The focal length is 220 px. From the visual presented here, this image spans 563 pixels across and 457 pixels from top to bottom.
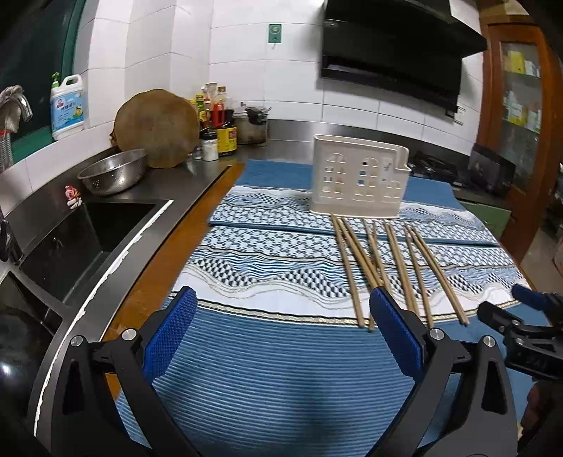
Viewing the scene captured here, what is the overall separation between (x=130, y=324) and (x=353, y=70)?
1303 millimetres

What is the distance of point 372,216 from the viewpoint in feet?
1.334

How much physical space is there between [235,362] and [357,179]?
33.6 cm

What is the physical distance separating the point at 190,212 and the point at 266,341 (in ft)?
1.052

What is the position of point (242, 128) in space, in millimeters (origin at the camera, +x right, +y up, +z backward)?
(-191, 461, -924)

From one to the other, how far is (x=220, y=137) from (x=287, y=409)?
2.796 ft

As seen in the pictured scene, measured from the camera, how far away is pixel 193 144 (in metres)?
0.660

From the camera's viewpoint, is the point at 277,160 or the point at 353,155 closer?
the point at 353,155

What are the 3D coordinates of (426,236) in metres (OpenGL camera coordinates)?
(0.279, -0.018, -0.359)

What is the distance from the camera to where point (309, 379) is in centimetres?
16.4

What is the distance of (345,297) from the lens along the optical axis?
249 mm

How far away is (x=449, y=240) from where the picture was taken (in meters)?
0.345

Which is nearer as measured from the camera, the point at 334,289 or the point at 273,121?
the point at 334,289

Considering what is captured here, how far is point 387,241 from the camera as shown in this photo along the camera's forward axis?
35.0 centimetres

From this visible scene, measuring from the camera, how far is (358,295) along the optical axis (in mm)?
246

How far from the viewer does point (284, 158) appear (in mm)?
812

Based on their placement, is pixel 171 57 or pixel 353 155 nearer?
pixel 353 155
